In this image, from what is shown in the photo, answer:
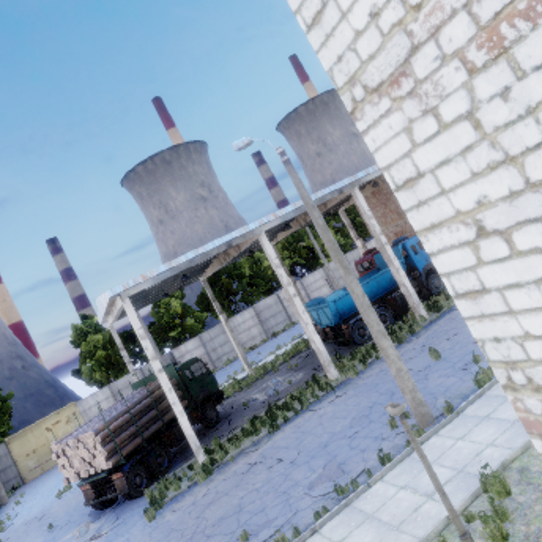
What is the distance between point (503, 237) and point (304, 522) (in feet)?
35.7

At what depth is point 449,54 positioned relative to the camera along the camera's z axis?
401 centimetres

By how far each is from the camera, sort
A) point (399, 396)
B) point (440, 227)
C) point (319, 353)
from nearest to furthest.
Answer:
1. point (440, 227)
2. point (399, 396)
3. point (319, 353)

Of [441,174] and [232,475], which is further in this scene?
[232,475]

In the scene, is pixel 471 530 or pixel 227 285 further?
pixel 227 285

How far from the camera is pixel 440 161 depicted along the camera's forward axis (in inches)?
183

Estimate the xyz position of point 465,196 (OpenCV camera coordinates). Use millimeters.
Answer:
(1783, -705, 4591)

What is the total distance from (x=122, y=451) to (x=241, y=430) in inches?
200

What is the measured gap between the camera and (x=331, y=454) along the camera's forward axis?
53.3 ft

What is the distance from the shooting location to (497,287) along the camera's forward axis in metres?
4.80

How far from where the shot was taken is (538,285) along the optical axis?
4.40m

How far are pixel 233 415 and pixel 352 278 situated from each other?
15862mm

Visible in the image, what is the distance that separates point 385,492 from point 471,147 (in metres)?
10.4

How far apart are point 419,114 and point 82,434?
837 inches

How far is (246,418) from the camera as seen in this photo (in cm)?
2591

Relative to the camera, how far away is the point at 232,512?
15949 mm

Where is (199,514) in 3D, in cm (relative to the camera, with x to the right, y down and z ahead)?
(-233, 778, 1718)

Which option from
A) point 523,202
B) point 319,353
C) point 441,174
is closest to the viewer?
point 523,202

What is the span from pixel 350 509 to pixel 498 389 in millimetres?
5394

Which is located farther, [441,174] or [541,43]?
[441,174]

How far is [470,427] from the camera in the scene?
1332 centimetres

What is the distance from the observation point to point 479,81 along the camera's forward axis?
154 inches

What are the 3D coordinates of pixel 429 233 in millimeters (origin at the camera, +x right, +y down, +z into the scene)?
(1642, -408, 5232)
